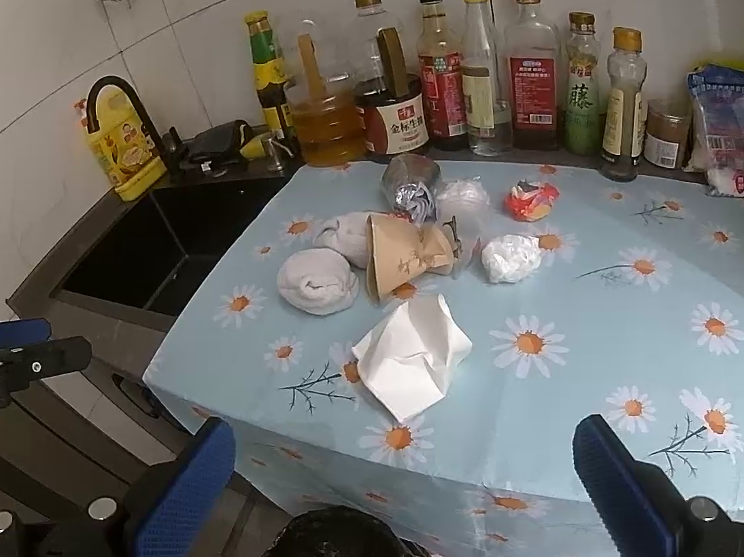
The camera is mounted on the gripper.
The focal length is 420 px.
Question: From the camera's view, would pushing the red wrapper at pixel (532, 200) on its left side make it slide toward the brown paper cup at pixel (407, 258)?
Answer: no

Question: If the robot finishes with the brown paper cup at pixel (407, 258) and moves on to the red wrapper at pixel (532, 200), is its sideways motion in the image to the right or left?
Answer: right

